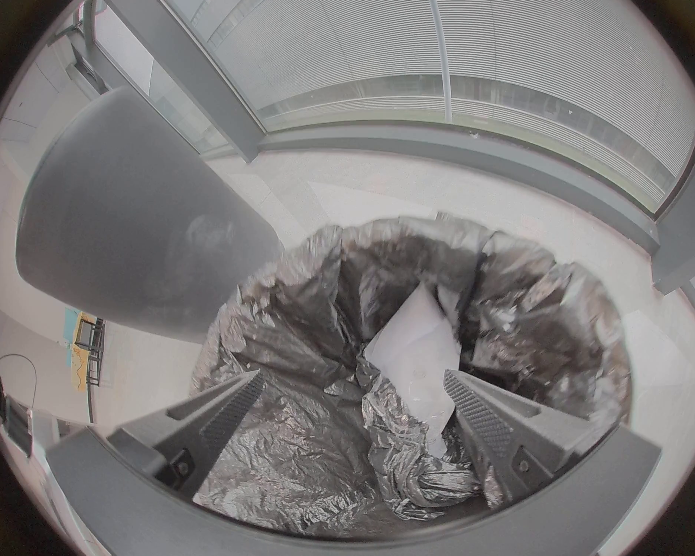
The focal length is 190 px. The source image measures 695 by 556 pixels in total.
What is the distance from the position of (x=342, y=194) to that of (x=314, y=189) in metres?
0.095

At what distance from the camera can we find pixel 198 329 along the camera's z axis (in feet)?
0.854

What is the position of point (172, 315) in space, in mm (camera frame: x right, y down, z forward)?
(-246, 53, 212)

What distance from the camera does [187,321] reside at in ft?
0.770

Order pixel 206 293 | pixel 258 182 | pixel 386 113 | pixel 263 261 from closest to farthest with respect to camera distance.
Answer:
pixel 206 293
pixel 263 261
pixel 386 113
pixel 258 182

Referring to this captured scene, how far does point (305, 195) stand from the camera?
481mm

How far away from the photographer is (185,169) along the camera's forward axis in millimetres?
186

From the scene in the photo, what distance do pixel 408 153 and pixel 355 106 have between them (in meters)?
0.228

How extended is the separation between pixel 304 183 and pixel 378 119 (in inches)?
10.98

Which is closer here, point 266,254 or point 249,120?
point 266,254

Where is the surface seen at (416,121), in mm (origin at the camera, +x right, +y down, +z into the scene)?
(171, -392, 386)

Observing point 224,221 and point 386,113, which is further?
point 386,113

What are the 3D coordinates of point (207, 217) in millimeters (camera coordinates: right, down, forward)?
(-191, -82, 221)

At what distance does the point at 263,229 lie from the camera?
0.343 meters

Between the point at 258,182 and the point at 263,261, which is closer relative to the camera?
the point at 263,261

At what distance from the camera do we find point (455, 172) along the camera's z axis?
1.120 ft

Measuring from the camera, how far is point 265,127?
2.265 ft

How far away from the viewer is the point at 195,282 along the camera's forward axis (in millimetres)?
221

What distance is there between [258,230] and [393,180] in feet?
0.979

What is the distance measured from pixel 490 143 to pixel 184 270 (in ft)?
1.892

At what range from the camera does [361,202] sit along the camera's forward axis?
0.399 metres

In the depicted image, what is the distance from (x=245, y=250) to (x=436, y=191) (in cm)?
36.6

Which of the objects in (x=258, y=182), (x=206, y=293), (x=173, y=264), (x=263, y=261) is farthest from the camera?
(x=258, y=182)
